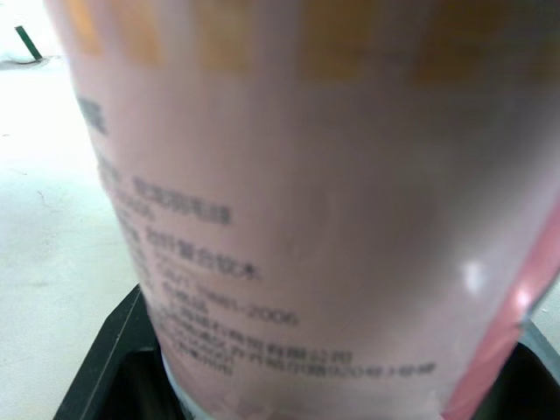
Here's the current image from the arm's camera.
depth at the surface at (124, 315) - 6.4 cm
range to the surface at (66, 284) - 13.3 cm
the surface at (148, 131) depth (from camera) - 6.1 cm
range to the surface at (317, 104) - 4.7 cm
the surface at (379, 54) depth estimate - 4.4 cm
